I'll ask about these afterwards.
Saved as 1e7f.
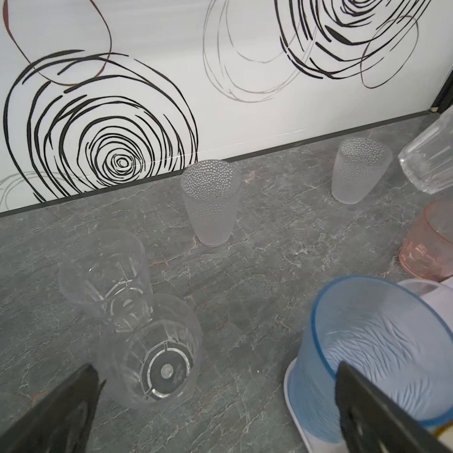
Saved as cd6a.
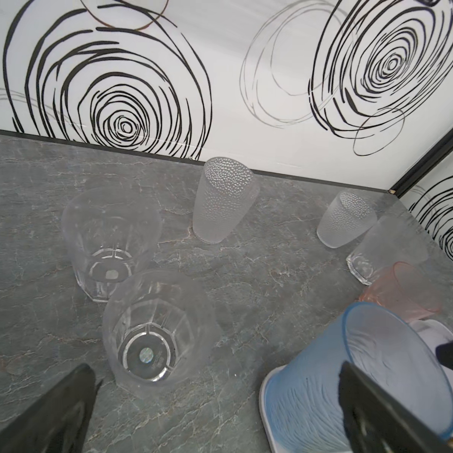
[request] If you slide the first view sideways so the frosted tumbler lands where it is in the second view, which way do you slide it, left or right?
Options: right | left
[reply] left
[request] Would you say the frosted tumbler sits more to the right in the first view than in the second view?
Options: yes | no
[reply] yes
